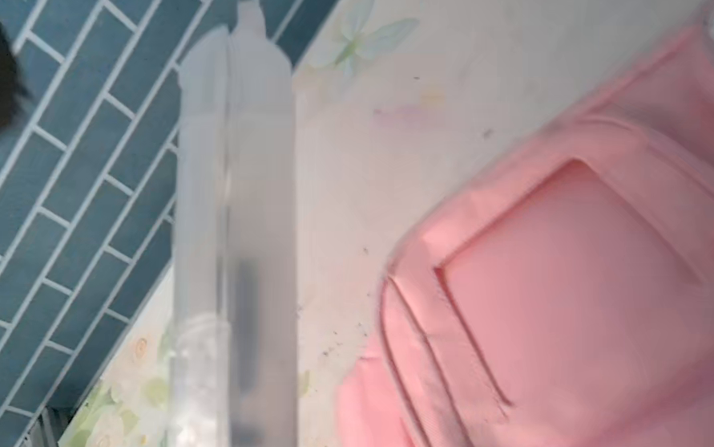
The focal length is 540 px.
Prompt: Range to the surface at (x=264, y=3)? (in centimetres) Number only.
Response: 59.9

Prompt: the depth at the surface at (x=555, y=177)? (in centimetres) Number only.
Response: 25.8

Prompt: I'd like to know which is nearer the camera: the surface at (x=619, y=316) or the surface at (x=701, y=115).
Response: surface at (x=619, y=316)

